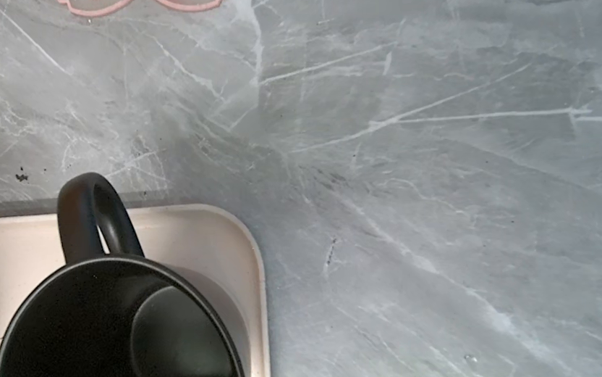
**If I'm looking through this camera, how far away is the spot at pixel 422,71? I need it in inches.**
10

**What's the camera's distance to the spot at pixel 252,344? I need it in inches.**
10

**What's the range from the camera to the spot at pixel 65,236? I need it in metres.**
0.16

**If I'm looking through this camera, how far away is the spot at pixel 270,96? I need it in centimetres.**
26

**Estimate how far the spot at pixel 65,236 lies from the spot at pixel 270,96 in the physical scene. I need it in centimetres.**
14

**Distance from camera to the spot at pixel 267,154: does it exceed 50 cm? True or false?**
False

